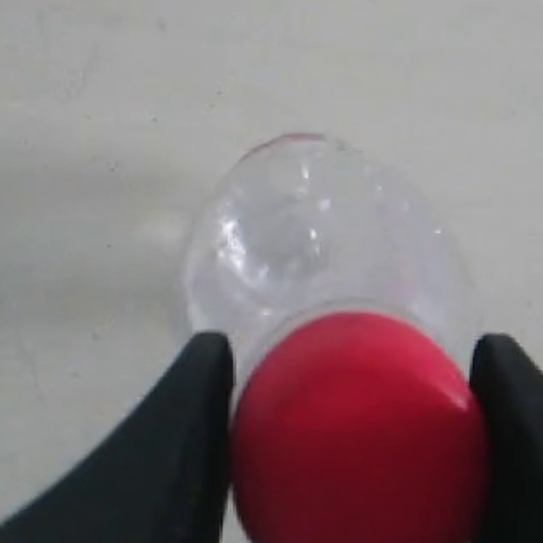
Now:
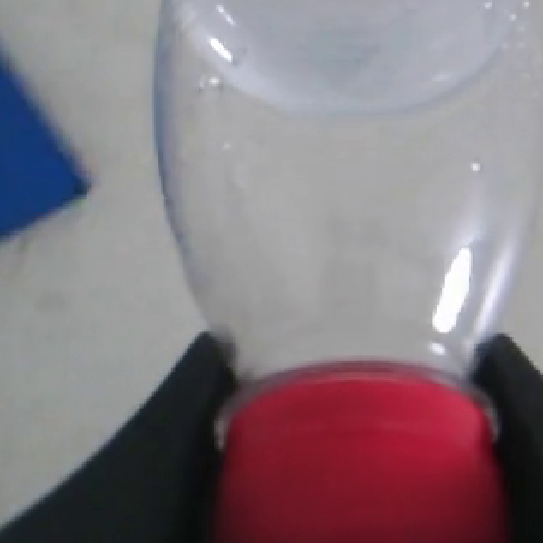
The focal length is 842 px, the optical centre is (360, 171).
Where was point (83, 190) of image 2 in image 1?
out of view
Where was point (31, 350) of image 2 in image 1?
out of view
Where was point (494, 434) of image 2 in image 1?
on the gripper
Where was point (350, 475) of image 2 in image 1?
on the gripper
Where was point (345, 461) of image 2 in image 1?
on the gripper
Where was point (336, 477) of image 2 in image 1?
on the gripper
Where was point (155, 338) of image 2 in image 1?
out of view
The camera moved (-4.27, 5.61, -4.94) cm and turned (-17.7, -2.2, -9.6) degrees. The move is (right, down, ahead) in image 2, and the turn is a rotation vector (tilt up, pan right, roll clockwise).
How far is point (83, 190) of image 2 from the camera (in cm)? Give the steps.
Match in image 1: out of view, so can't triangulate
Estimated depth ≈ 33.3 cm
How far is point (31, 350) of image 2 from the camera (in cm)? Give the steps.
Match in image 1: out of view, so can't triangulate
Estimated depth ≈ 32.0 cm
